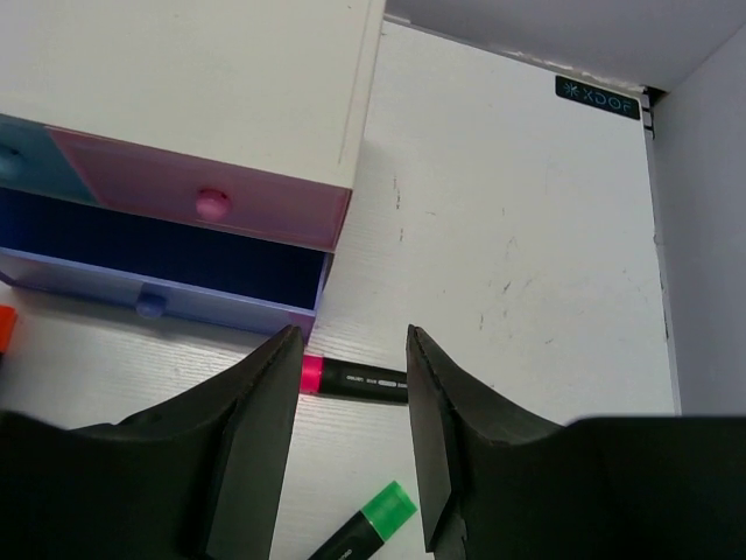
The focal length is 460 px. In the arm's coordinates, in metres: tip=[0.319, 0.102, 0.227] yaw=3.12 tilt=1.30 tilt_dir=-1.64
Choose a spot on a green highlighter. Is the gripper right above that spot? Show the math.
Green highlighter: at (371, 525)
Going straight down, the gripper lands at: (312, 420)
Error right in the image ~ 0.043 m
Error up in the image ~ -0.070 m
Image right, in the arm's axes = (cos(yaw), sin(yaw)) = (cos(3.12), sin(3.12)) = (-1.000, 0.022)
Image up, in the arm's axes = (-sin(yaw), cos(yaw)) = (-0.022, -1.000)
Move = error right * image right + error up * image up = 0.043 * (-1.000, 0.022) + (-0.070) * (-0.022, -1.000) = (-0.041, 0.071) m
New position = tip + move = (0.319, 0.102) + (-0.041, 0.071) = (0.278, 0.173) m
Distance to move = sqrt((-0.041)**2 + 0.071**2) = 0.082 m
Lined up (within 0.02 m)? 0.082 >= 0.02, so no
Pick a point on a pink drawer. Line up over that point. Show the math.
Pink drawer: at (198, 198)
Going straight down, the gripper lands at: (312, 420)
Error right in the image ~ -0.078 m
Error up in the image ~ 0.101 m
Image right, in the arm's axes = (cos(yaw), sin(yaw)) = (cos(3.12), sin(3.12)) = (-1.000, 0.022)
Image up, in the arm's axes = (-sin(yaw), cos(yaw)) = (-0.022, -1.000)
Move = error right * image right + error up * image up = -0.078 * (-1.000, 0.022) + 0.101 * (-0.022, -1.000) = (0.076, -0.103) m
New position = tip + move = (0.319, 0.102) + (0.076, -0.103) = (0.395, -0.001) m
Distance to move = sqrt(0.076**2 + (-0.103)**2) = 0.128 m
Lined up already (within 0.02 m)? 0.128 >= 0.02, so no
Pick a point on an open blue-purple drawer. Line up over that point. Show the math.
Open blue-purple drawer: at (163, 306)
Going straight down, the gripper lands at: (312, 420)
Error right in the image ~ -0.109 m
Error up in the image ~ 0.067 m
Image right, in the arm's axes = (cos(yaw), sin(yaw)) = (cos(3.12), sin(3.12)) = (-1.000, 0.022)
Image up, in the arm's axes = (-sin(yaw), cos(yaw)) = (-0.022, -1.000)
Move = error right * image right + error up * image up = -0.109 * (-1.000, 0.022) + 0.067 * (-0.022, -1.000) = (0.108, -0.069) m
New position = tip + move = (0.319, 0.102) + (0.108, -0.069) = (0.427, 0.033) m
Distance to move = sqrt(0.108**2 + (-0.069)**2) = 0.128 m
Lined up already (within 0.02 m)? 0.128 >= 0.02, so no
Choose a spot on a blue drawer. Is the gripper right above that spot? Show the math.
Blue drawer: at (23, 158)
Going straight down, the gripper lands at: (312, 420)
Error right in the image ~ -0.174 m
Error up in the image ~ 0.117 m
Image right, in the arm's axes = (cos(yaw), sin(yaw)) = (cos(3.12), sin(3.12)) = (-1.000, 0.022)
Image up, in the arm's axes = (-sin(yaw), cos(yaw)) = (-0.022, -1.000)
Move = error right * image right + error up * image up = -0.174 * (-1.000, 0.022) + 0.117 * (-0.022, -1.000) = (0.171, -0.121) m
New position = tip + move = (0.319, 0.102) + (0.171, -0.121) = (0.490, -0.019) m
Distance to move = sqrt(0.171**2 + (-0.121)**2) = 0.209 m
Lined up (within 0.02 m)? 0.209 >= 0.02, so no
